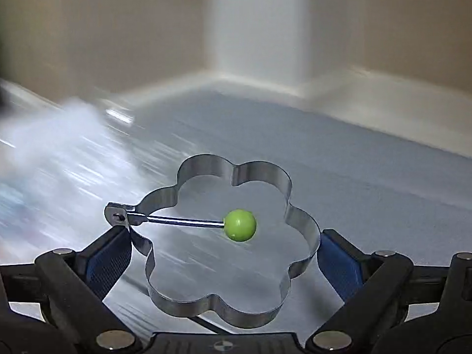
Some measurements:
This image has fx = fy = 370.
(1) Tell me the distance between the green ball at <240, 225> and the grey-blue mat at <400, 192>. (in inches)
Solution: 8.9 inches
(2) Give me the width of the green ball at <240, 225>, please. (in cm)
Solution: 1.3 centimeters
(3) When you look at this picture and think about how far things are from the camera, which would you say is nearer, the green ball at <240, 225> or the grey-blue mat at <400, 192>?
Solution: The green ball
